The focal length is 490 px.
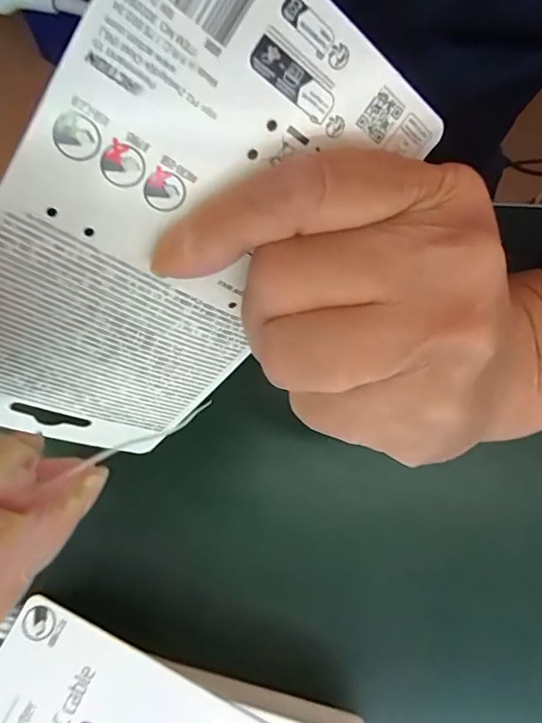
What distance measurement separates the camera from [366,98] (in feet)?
0.437

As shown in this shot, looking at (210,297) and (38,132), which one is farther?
(210,297)

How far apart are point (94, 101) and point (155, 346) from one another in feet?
0.273

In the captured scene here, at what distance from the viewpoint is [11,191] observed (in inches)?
4.93

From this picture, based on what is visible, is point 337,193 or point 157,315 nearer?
point 337,193

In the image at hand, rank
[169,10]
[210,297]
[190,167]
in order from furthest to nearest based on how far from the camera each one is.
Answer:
[210,297] > [190,167] > [169,10]

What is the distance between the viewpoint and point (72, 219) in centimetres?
13.4

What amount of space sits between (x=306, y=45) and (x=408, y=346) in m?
0.081

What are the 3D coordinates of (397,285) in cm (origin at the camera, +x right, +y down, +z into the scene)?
(3.3, -2.0, 12.9)

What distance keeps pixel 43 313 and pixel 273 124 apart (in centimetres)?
9.2

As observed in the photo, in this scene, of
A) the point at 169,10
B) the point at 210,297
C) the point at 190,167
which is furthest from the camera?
the point at 210,297

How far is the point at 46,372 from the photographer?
172mm

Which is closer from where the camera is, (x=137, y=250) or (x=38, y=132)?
(x=38, y=132)

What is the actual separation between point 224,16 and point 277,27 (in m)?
0.013

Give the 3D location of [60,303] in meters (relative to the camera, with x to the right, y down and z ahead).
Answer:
(-0.067, -0.019, 0.152)

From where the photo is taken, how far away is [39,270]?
0.143 meters

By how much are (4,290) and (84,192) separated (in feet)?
0.137

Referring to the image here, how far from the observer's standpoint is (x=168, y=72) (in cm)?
11.5

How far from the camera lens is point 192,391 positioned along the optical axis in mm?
201

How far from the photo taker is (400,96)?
0.450ft

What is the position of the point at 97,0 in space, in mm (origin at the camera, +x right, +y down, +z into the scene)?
(-39, -80, 102)

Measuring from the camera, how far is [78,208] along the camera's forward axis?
0.133m

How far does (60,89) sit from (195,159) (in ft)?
0.120
